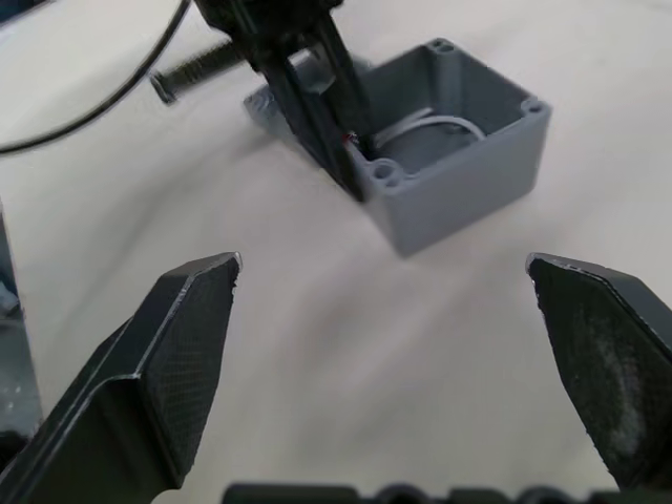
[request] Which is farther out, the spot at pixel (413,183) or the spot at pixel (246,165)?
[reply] the spot at pixel (246,165)
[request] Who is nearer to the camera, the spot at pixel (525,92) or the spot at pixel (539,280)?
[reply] Looks like the spot at pixel (539,280).
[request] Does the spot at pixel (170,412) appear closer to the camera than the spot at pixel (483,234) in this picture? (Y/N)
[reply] Y
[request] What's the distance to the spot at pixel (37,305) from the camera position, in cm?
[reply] 21.9 cm.
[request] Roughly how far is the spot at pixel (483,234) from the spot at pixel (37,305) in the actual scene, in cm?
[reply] About 23.1 cm apart.
